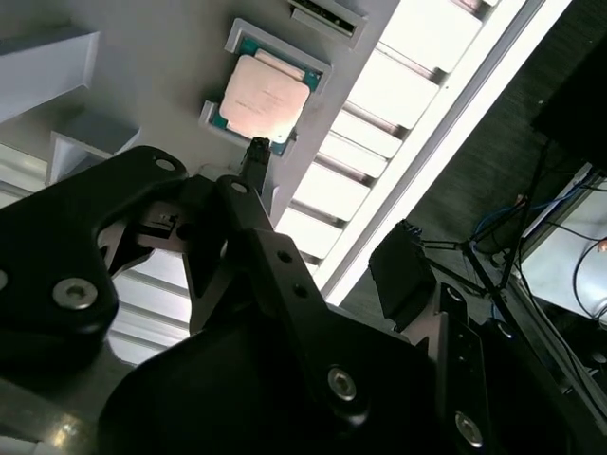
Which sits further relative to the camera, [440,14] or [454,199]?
[454,199]

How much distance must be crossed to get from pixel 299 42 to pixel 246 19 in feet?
0.101

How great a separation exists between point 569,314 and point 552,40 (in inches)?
40.89

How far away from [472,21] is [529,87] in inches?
40.31

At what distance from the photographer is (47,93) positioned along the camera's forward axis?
18.5 cm

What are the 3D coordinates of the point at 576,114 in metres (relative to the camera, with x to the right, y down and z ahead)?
(0.733, -0.298, 0.993)

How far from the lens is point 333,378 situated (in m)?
0.064

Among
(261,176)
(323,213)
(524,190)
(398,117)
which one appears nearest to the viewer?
(261,176)

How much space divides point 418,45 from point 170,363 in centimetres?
22.0

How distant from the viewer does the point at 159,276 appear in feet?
1.021

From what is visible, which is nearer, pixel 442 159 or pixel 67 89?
pixel 67 89

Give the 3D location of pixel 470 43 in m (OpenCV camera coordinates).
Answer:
(0.098, -0.106, 0.216)

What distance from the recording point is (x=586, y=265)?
1.226 m

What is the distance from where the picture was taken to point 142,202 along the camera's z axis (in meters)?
0.092

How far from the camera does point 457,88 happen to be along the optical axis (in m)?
0.230

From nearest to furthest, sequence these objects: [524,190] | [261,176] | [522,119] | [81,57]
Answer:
[261,176] < [81,57] < [522,119] < [524,190]

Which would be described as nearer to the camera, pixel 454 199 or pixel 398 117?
pixel 398 117

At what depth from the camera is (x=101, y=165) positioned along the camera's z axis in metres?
0.092

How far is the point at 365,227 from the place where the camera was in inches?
11.41

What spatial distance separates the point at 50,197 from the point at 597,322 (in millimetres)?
1893

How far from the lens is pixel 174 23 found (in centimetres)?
20.4

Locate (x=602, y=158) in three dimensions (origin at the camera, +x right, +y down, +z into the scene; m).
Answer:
(0.690, -0.154, 0.852)

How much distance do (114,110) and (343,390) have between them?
0.229 metres
